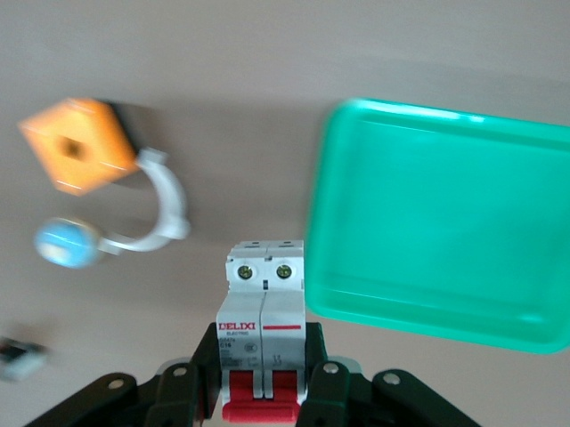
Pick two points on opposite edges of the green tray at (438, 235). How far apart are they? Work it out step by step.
Real size ≈ 26.2 cm
Opposite edges: (431, 334), (463, 113)
Size in the image = √((463 - 431)² + (334 - 113)²) = 223 px
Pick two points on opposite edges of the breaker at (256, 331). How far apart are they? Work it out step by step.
Real size ≈ 3.5 cm
Opposite edges: (217, 332), (305, 331)
Size in the image = √((305 - 217)² + (332 - 331)²) = 88 px
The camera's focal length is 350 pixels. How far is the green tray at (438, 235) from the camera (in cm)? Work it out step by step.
Distance = focal length · real size / size in the image = 350 · 26.2 / 223 = 41.1 cm
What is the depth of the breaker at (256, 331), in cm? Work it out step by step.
Distance = focal length · real size / size in the image = 350 · 3.5 / 88 = 13.9 cm
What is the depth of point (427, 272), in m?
0.425
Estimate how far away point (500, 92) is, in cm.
35.3
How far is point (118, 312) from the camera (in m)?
0.494
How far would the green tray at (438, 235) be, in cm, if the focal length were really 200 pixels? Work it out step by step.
Distance = focal length · real size / size in the image = 200 · 26.2 / 223 = 23.5 cm
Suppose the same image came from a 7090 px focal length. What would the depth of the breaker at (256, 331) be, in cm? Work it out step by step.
Distance = focal length · real size / size in the image = 7090 · 3.5 / 88 = 282.0 cm
